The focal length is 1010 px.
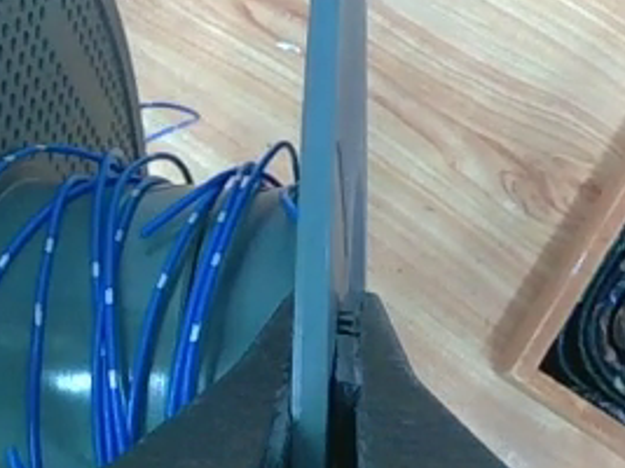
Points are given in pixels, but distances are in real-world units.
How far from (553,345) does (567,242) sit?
0.057 meters

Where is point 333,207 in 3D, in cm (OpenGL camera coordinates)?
(0.3, 0.3, -11.1)

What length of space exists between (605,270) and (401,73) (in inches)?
4.54

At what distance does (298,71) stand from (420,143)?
0.185 feet

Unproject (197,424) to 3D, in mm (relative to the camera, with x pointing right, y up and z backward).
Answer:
(-10, -17, -94)

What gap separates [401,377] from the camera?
0.355 ft

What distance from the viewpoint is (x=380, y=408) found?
0.098m

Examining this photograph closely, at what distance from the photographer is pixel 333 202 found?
111 mm

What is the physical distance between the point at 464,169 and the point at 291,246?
0.242 m

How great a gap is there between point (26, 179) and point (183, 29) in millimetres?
239

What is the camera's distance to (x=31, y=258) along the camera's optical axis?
0.538 ft

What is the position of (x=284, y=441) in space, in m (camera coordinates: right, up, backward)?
(-0.002, -0.018, -0.092)

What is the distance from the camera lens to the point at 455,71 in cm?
39.8

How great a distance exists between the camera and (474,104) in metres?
0.396

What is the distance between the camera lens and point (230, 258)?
0.529ft

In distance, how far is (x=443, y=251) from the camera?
39.0 cm

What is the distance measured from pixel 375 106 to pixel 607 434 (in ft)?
0.502

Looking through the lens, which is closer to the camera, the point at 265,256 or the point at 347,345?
the point at 347,345

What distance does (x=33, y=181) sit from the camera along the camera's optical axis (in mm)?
177
